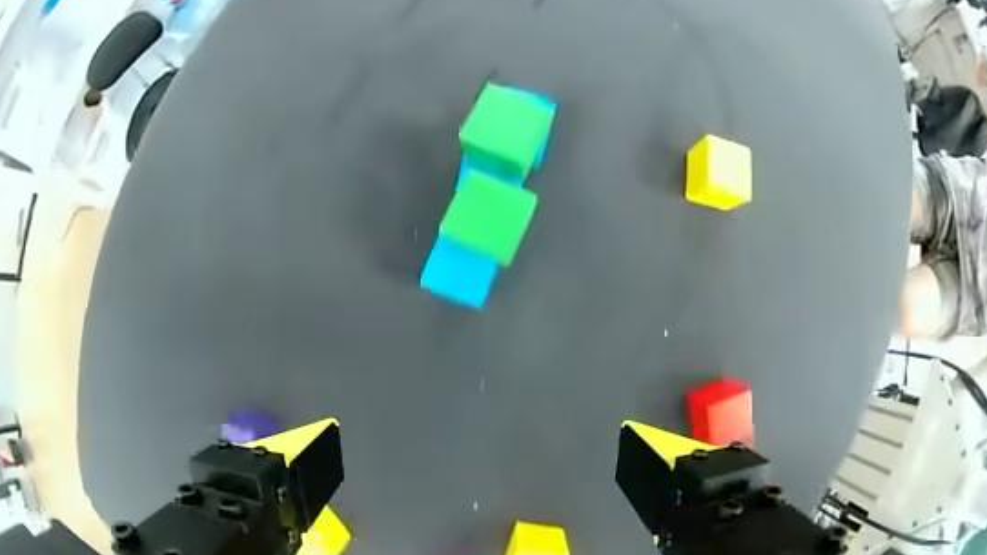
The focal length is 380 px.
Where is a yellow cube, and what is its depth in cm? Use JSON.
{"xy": [539, 552], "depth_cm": 17.0}
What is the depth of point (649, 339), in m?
0.20
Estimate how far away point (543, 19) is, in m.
0.21
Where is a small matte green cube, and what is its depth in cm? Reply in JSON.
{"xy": [487, 219], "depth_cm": 15.1}
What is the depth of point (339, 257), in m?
0.22
